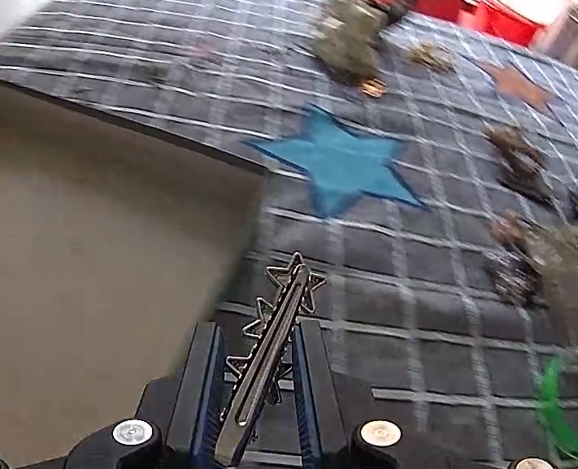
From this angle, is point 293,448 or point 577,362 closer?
point 293,448

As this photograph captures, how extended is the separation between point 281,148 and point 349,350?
0.548 ft

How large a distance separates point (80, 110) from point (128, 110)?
6.4 cm

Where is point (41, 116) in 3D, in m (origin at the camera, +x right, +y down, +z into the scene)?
(-0.164, -0.077, 0.297)

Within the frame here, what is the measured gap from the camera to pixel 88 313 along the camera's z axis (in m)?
0.23

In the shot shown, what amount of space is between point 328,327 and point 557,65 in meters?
0.66

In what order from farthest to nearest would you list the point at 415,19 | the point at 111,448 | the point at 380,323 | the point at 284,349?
the point at 415,19, the point at 380,323, the point at 284,349, the point at 111,448

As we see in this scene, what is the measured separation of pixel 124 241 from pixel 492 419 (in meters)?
0.23

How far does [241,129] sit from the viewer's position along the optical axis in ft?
1.21

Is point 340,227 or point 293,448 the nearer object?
point 293,448

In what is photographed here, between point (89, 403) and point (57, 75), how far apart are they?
285 millimetres

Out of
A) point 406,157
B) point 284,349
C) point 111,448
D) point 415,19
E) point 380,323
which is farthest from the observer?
point 415,19

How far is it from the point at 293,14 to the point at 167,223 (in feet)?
1.24

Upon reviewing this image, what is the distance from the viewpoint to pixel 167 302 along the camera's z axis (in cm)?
24.8

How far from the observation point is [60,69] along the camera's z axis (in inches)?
14.77

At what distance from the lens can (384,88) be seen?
0.47 meters

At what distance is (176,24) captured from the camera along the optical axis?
46.9cm

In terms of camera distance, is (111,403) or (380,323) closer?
(111,403)

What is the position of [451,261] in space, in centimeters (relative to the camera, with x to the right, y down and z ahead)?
(10.8, 1.8, 32.2)

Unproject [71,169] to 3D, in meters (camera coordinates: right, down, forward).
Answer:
(-0.137, -0.040, 0.293)

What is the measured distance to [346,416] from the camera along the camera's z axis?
0.274 feet

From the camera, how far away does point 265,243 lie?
29.6 cm

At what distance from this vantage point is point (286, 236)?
304 mm
